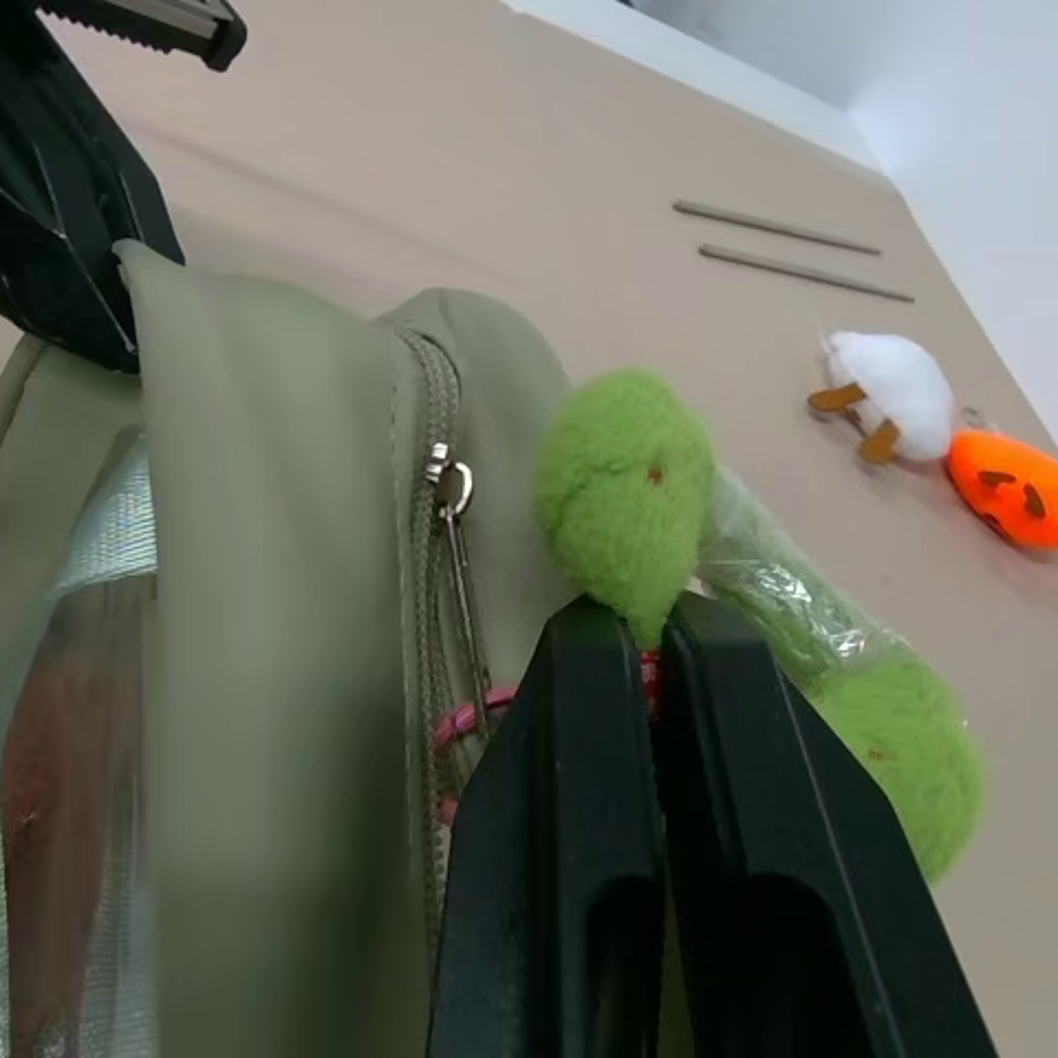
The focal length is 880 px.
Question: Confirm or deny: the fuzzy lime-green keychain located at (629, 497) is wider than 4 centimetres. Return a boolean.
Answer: false

